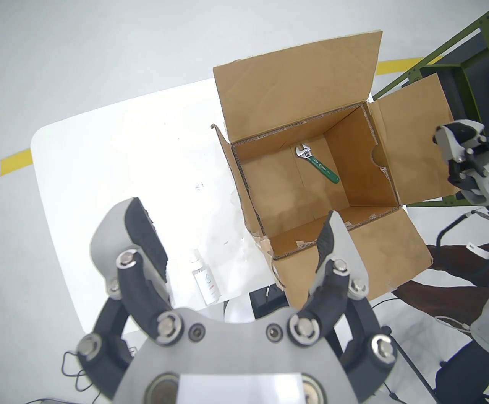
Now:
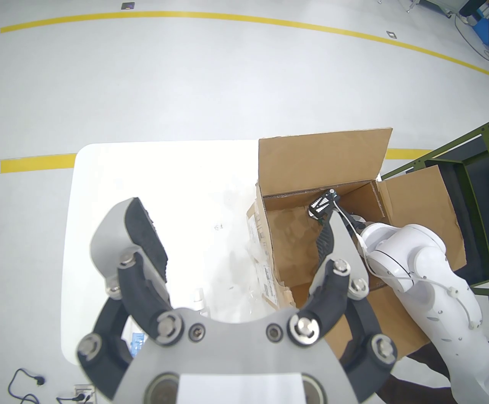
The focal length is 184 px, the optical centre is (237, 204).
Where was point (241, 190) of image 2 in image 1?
[216, 140]
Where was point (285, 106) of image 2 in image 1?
[258, 30]
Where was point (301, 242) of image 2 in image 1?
[290, 184]
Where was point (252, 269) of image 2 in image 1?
[242, 221]
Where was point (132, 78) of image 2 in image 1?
[75, 39]
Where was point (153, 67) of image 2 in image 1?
[93, 19]
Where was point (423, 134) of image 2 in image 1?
[417, 40]
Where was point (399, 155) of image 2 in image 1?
[393, 68]
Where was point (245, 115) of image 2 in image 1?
[212, 52]
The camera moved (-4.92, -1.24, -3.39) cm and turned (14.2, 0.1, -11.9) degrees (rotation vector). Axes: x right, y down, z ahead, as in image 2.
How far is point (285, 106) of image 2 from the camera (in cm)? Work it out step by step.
In image 1: (258, 30)
Lens distortion: too large to triangulate
Estimated depth ≈ 145.2 cm
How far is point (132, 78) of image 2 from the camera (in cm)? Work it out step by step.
In image 1: (75, 39)
Lens distortion: too large to triangulate
Estimated depth ≈ 136.8 cm
